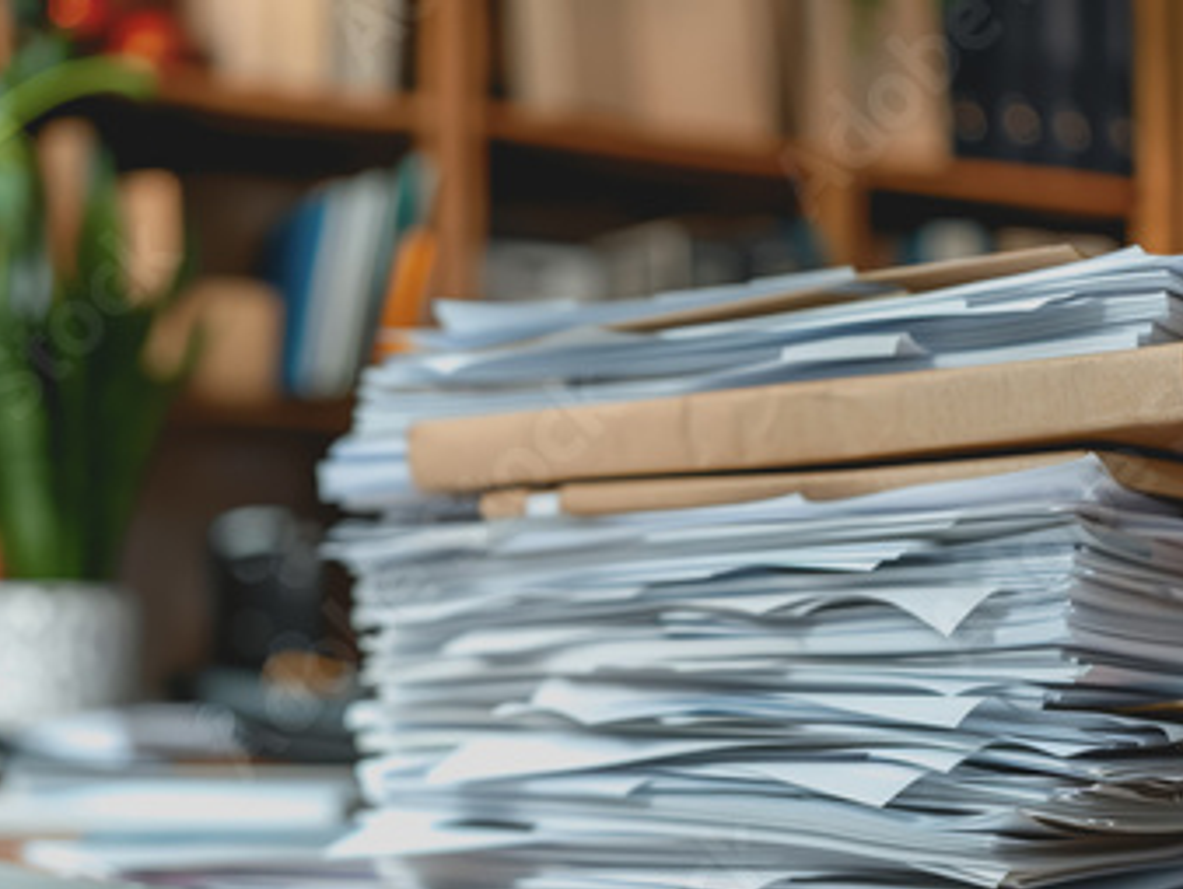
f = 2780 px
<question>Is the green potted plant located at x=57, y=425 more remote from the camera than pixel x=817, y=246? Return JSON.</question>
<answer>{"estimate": false}</answer>
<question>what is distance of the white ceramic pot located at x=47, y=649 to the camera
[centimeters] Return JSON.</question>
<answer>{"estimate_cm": 165.8}</answer>
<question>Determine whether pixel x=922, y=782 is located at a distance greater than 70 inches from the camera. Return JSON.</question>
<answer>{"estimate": false}</answer>
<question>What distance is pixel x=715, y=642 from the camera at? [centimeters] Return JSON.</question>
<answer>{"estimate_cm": 96.2}</answer>
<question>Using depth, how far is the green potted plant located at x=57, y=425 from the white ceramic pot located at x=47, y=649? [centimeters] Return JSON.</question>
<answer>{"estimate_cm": 14.4}</answer>
